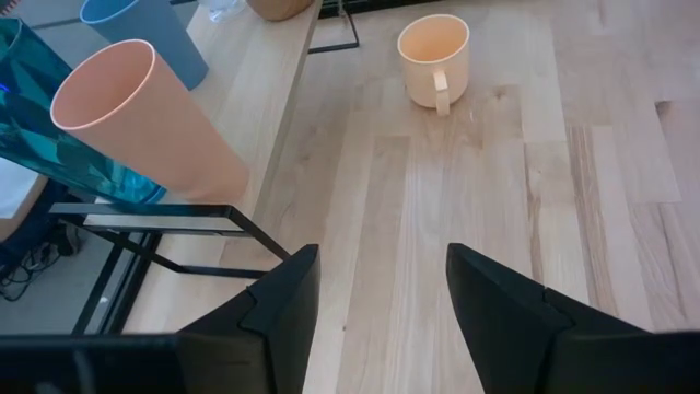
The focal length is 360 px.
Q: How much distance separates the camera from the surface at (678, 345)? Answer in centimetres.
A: Its depth is about 3.9 centimetres.
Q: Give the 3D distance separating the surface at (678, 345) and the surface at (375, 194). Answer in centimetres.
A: They're about 41.3 centimetres apart.
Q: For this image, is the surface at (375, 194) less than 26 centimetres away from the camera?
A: No.
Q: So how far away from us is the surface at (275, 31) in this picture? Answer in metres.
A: About 0.426 metres from the camera.
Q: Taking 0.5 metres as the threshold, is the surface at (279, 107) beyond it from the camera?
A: No.
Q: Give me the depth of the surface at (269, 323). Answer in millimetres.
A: The surface at (269, 323) sits about 61 millimetres away.
